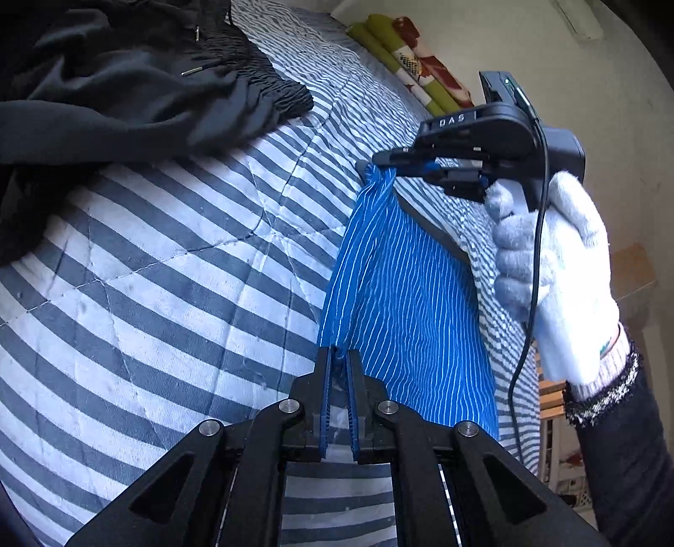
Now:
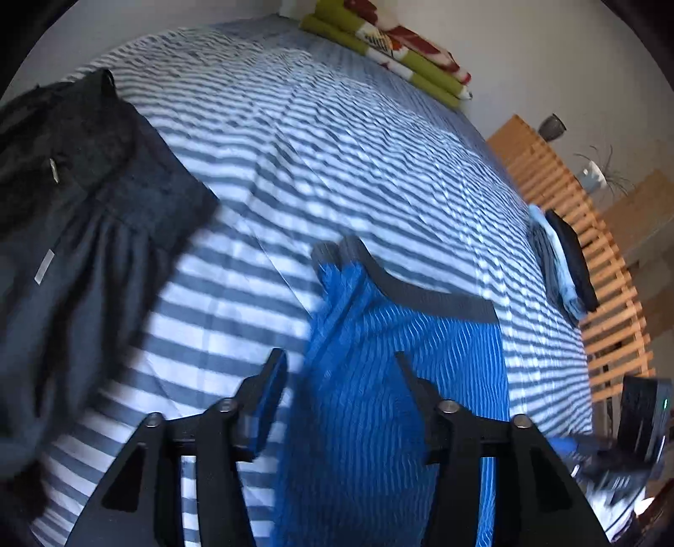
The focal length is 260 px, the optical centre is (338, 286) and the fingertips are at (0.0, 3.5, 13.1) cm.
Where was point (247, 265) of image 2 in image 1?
[321, 150]
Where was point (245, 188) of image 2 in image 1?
[325, 111]
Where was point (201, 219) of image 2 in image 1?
[301, 111]
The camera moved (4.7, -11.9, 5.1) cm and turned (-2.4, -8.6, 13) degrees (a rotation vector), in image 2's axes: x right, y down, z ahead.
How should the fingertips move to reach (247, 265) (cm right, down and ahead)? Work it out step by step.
Same point in image 1: (321, 150)
Lens distortion: too large to triangulate
Depth by eye ≈ 16.1 cm
Right of the camera ≈ -5.9 cm
Down from the camera ≈ -1.4 cm
Offset = (right, down, depth) - fingertips = (-5.9, -1.4, 16.1) - (0.0, 3.5, 13.1) = (-5.9, -4.9, 3.0) cm
Between the fingers? no
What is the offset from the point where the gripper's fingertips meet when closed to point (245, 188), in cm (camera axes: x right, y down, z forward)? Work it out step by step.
Same point in image 1: (325, 111)
Lens distortion: too large to triangulate
Depth by eye ≈ 17.8 cm
Right of the camera ≈ -7.0 cm
Down from the camera ≈ -7.4 cm
Offset = (right, down, depth) - fingertips = (-7.0, -7.4, 17.8) - (0.0, 3.5, 13.1) = (-7.0, -10.9, 4.7) cm
Between the fingers? no
